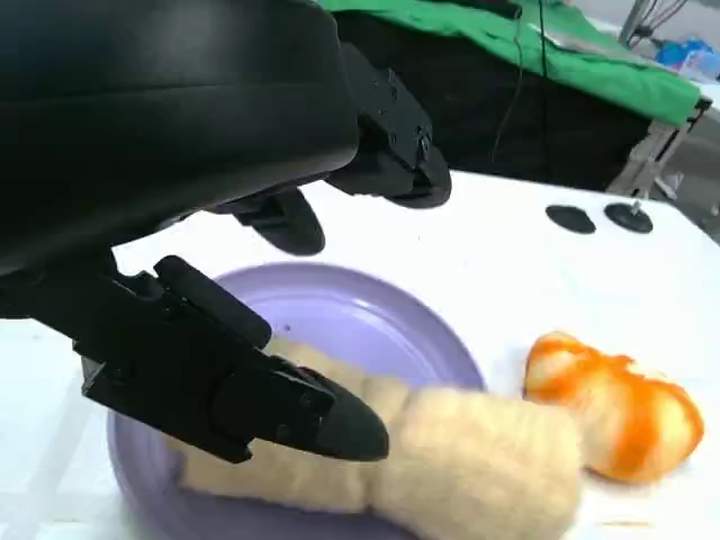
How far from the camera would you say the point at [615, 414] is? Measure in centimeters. about 23.8 centimeters
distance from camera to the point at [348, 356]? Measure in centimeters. about 27.8 centimeters
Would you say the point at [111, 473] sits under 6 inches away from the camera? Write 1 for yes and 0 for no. 0
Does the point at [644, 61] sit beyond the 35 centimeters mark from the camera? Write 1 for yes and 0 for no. 1
